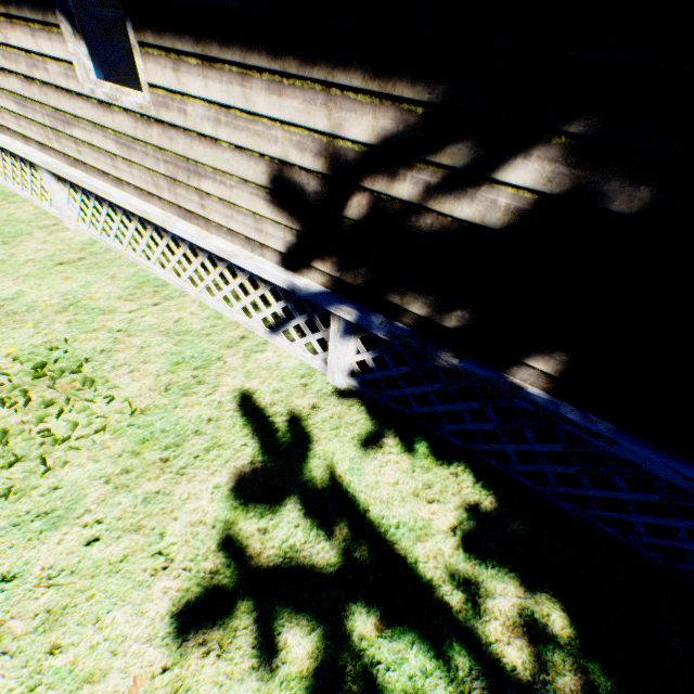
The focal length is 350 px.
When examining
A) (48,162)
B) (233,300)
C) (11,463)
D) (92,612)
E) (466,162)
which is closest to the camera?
(466,162)

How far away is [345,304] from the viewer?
8.83ft

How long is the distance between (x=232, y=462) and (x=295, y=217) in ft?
6.55

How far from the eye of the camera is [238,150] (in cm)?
256

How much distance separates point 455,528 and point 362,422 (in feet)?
3.69

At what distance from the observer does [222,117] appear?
2482 millimetres

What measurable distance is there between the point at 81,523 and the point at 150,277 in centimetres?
313

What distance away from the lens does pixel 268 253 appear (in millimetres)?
2990

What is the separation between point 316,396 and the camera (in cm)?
338

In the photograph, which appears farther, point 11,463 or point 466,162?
point 11,463

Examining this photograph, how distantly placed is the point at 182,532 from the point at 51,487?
1072mm

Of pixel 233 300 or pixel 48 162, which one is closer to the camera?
pixel 233 300

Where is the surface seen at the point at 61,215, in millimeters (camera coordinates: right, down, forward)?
(-4284, -1976, 5203)

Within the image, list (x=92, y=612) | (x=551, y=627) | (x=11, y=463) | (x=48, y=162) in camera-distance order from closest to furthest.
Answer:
(x=92, y=612)
(x=551, y=627)
(x=11, y=463)
(x=48, y=162)

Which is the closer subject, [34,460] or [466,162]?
[466,162]

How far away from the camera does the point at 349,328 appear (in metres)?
2.91

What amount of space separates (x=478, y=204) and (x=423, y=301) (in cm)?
71

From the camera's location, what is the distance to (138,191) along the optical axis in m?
3.64

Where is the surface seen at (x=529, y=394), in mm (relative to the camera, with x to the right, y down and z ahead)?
(1148, 296, 2180)

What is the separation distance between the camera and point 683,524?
223 centimetres

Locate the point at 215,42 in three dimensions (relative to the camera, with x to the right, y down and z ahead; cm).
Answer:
(-83, -193, 220)

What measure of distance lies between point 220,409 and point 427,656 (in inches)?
92.5

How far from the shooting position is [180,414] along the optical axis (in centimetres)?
309
